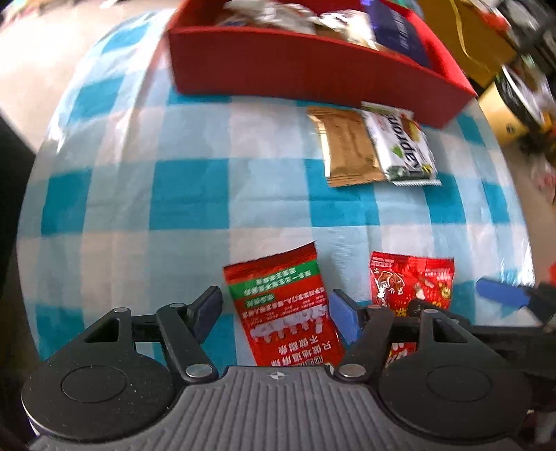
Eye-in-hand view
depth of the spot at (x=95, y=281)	15 cm
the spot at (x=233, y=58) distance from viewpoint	16 cm
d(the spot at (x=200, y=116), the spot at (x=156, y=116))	4 cm
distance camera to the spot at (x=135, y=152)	17 cm
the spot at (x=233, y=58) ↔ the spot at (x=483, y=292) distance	29 cm
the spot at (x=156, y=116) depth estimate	18 cm
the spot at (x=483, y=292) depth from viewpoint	18 cm
